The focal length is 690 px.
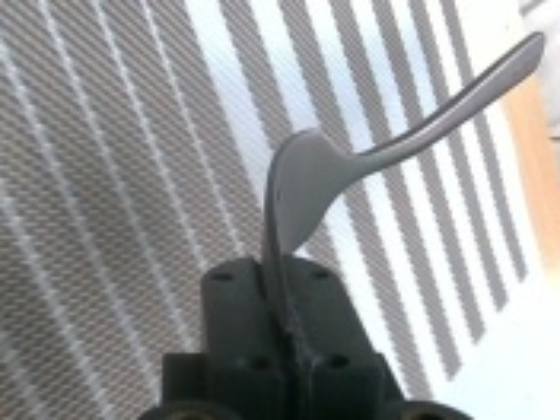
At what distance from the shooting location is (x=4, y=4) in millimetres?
122

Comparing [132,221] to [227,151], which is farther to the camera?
[227,151]

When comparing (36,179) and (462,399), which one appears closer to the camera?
(36,179)

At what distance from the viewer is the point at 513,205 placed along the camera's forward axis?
0.913ft

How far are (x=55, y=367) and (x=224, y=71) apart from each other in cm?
7.9

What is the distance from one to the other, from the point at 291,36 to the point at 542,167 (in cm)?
16.0

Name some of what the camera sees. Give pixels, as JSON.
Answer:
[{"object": "spoon", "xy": [326, 182]}]

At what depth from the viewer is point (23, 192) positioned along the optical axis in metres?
0.122

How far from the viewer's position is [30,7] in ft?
0.412

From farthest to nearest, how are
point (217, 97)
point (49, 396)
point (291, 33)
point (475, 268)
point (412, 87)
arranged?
point (475, 268) > point (412, 87) > point (291, 33) > point (217, 97) > point (49, 396)

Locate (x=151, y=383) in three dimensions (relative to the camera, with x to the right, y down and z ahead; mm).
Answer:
(-27, 36, 141)

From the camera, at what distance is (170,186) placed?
5.85 inches

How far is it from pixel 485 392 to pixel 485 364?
0.034ft

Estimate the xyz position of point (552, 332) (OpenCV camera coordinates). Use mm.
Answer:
(113, 52, 301)

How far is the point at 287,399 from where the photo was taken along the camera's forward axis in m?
0.080

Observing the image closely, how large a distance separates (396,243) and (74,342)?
11.6 cm

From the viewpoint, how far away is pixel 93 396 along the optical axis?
13.0 cm

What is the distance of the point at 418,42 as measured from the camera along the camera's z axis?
0.232 m
